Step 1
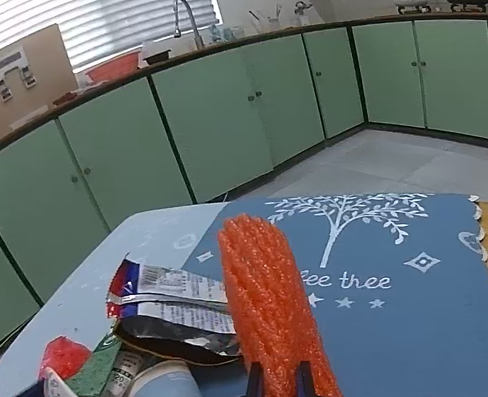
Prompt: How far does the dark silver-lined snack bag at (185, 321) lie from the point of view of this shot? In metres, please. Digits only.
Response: 0.234

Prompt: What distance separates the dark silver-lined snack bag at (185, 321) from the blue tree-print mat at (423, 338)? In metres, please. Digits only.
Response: 0.174

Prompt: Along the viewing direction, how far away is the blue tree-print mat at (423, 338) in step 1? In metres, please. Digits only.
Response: 0.221

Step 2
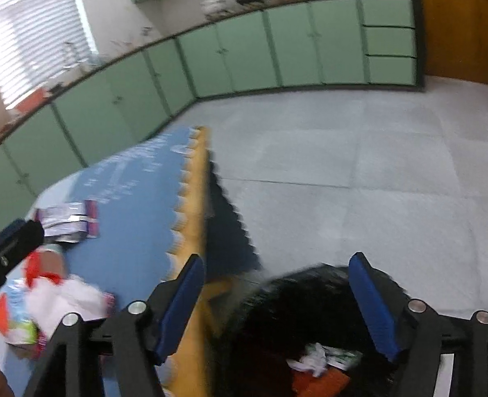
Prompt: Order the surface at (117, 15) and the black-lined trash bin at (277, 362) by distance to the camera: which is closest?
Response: black-lined trash bin at (277, 362)

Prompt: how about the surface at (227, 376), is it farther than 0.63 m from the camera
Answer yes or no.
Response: No.

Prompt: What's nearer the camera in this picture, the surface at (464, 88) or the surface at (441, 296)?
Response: surface at (441, 296)

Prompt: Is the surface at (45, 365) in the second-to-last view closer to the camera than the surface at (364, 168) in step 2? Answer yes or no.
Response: Yes.

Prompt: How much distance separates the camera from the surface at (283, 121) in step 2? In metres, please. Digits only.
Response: 1.567

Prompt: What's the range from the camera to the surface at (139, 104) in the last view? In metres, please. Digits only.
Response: 1.848

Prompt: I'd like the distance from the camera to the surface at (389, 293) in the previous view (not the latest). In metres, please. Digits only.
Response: 0.273

